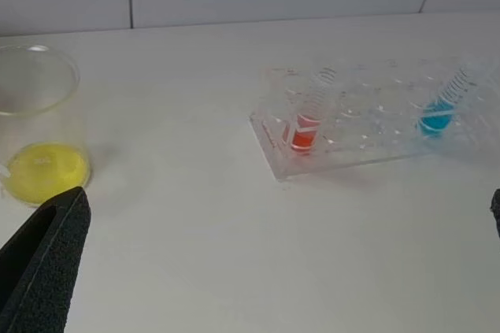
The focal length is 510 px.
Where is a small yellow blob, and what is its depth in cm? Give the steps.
Pixel: (47, 168)
Endpoints: (4, 187), (84, 153)
Apparent size = √((84 − 4)² + (187 − 153)²) = 87 px
True size ≈ 6.9 cm
Depth = focal length × true size ÷ apparent size = 510 × 6.9 ÷ 87 = 40.4 cm
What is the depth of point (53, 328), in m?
0.095
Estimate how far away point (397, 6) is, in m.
0.685
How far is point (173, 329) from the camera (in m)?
0.384
